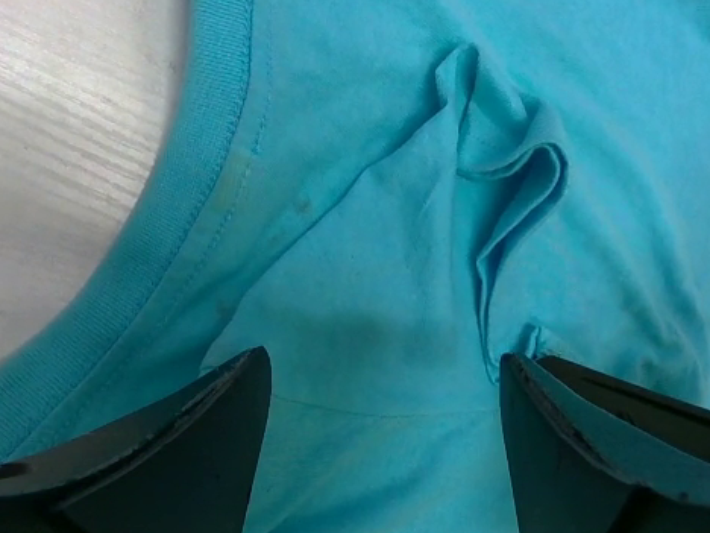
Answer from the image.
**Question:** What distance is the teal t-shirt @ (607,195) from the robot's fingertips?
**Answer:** 150 millimetres.

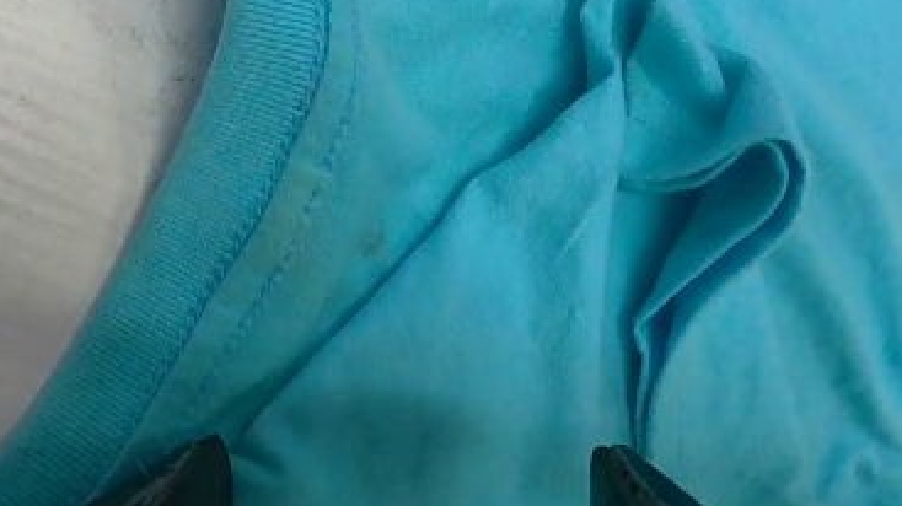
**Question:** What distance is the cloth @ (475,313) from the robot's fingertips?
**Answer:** 39 millimetres.

